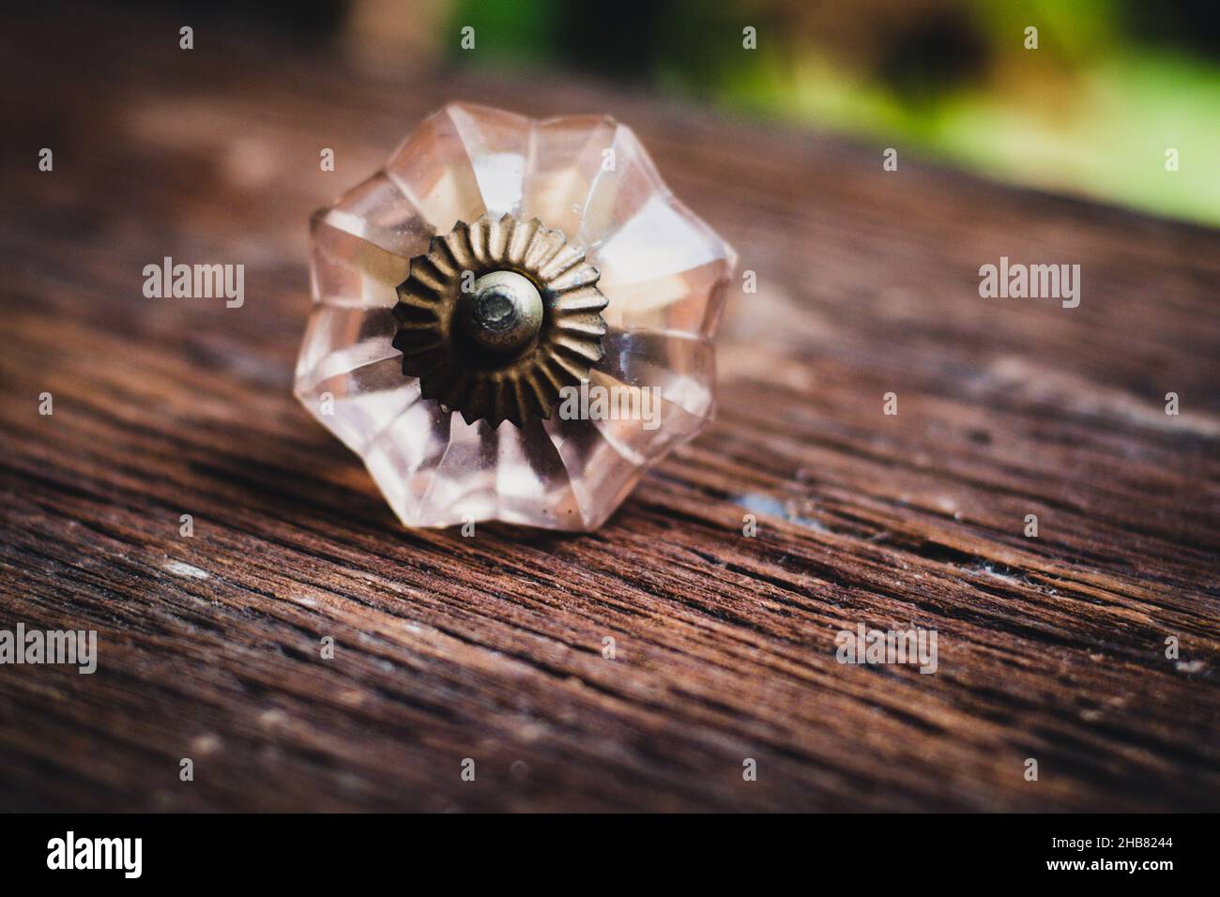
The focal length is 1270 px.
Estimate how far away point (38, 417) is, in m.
0.14
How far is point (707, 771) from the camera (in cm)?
10.1
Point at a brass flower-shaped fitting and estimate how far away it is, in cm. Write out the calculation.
Pixel: (499, 320)
Endpoints: (404, 373), (592, 266)
Size in pixels = √((592 − 404)² + (373 − 266)²) = 216 px
Real size ≈ 2.0 cm
Distance from the camera = focal length × real size / size in pixels = 1270 × 2.0 / 216 = 11.8 cm
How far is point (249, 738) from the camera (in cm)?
10.2
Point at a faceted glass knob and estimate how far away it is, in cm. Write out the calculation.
Pixel: (510, 320)
Endpoints: (364, 459), (660, 181)
Size in pixels = √((660 − 364)² + (459 − 181)²) = 406 px
Real size ≈ 3.9 cm
Distance from the camera = focal length × real size / size in pixels = 1270 × 3.9 / 406 = 12.2 cm
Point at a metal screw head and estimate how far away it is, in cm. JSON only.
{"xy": [501, 311], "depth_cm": 11.4}
